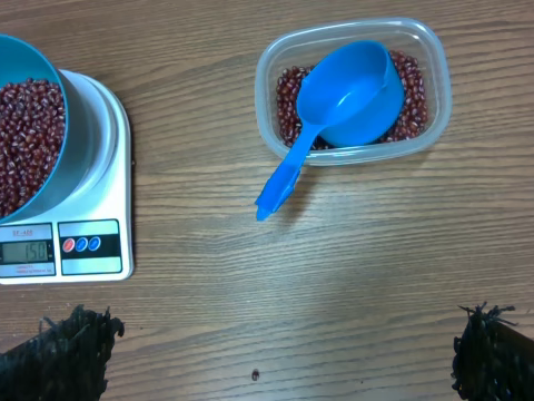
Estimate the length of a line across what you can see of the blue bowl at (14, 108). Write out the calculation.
Physical size ≈ 15.6 cm
Opposite edges: (14, 38), (14, 221)
Size in pixels = 221 - 38 = 183 px
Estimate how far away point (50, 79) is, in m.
0.35
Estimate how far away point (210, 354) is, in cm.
36.0
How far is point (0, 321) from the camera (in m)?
0.39
